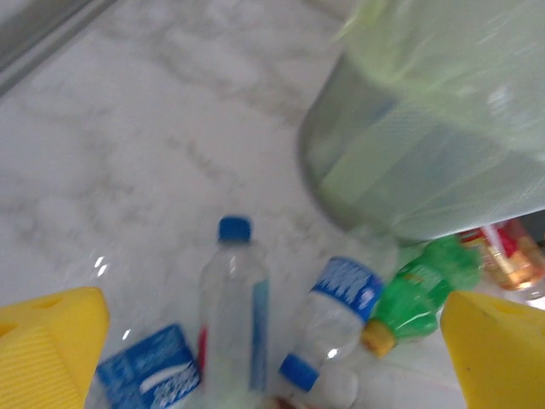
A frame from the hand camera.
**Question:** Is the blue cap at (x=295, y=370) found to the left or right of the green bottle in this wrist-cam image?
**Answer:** Left

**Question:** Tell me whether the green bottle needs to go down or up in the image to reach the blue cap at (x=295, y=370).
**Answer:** Down

